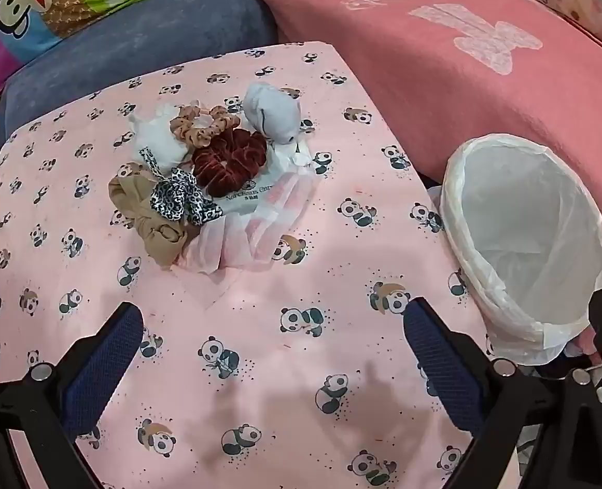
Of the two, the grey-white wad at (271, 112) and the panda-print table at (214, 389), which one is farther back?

The grey-white wad

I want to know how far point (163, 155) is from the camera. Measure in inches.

11.7 in

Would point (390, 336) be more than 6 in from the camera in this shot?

Yes

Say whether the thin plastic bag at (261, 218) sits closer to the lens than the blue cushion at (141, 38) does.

Yes

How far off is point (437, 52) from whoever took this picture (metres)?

0.380 m

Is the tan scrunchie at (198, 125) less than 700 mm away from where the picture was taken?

Yes

